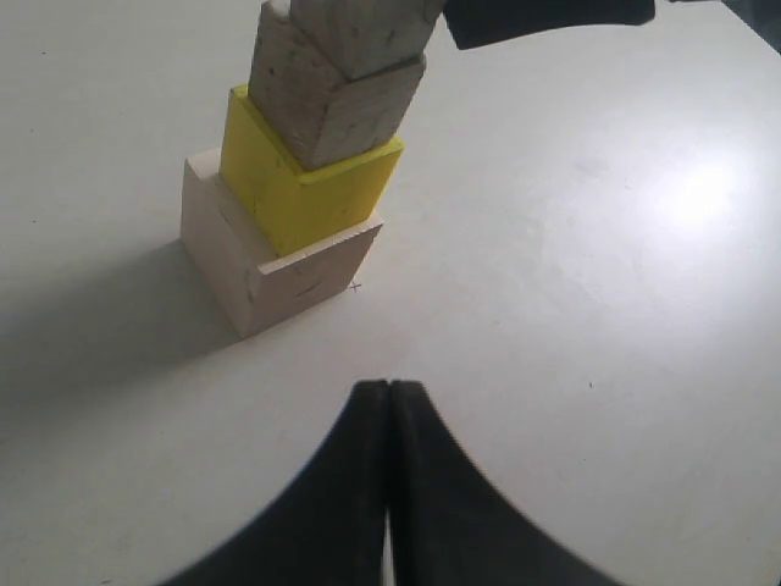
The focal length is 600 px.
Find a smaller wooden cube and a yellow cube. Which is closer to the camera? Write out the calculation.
Smaller wooden cube: at (261, 287), depth ≈ 30.5 cm
Yellow cube: at (299, 206), depth ≈ 26.9 cm
Comparison: 26.9 < 30.5
Closer to the camera: yellow cube
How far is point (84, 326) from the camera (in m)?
0.338
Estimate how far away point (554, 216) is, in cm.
50.0
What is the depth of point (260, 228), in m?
0.304
